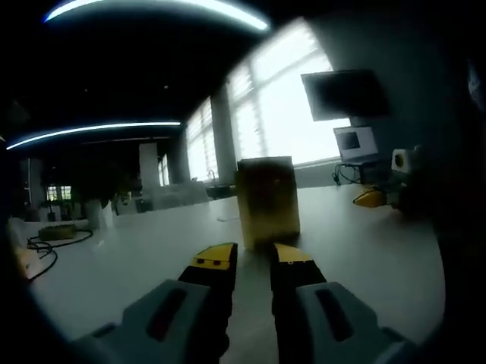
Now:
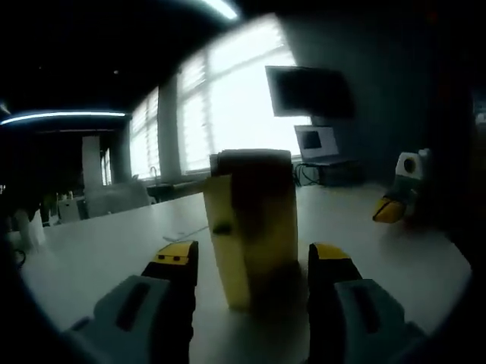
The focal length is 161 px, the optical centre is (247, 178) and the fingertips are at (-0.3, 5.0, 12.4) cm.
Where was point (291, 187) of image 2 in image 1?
[294, 189]
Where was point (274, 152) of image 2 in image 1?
[280, 158]
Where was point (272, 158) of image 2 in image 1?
[278, 164]
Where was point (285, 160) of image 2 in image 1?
[287, 165]
